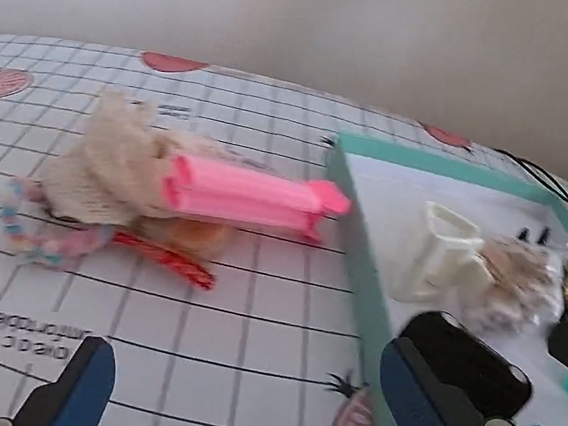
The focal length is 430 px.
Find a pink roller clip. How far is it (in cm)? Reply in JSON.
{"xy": [210, 189], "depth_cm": 17.7}
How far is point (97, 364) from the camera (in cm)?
9.1
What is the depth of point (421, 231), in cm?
20.6
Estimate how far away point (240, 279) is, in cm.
21.6
